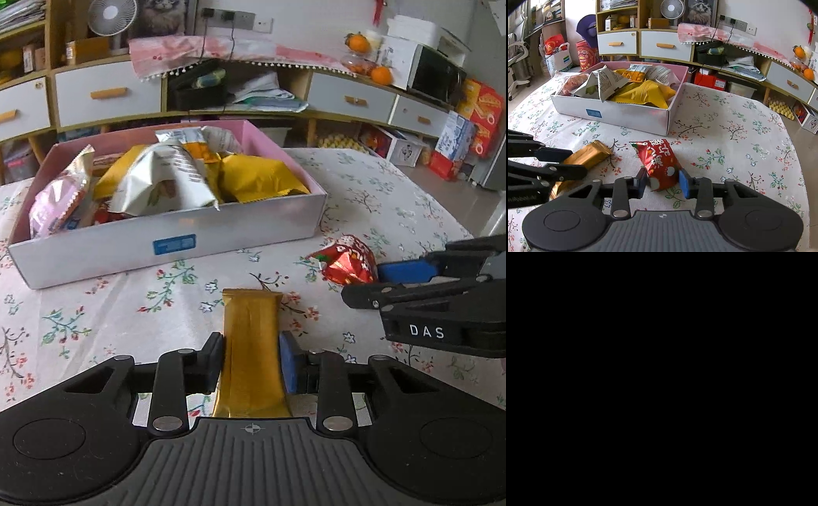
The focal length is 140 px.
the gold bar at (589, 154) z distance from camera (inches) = 6.3
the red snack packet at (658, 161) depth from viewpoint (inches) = 5.2
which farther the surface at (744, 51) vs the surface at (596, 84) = surface at (744, 51)
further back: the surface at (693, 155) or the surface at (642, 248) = surface at (693, 155)
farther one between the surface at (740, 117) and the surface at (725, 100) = surface at (725, 100)
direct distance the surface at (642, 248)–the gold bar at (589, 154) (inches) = 5.9
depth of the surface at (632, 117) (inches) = 7.8
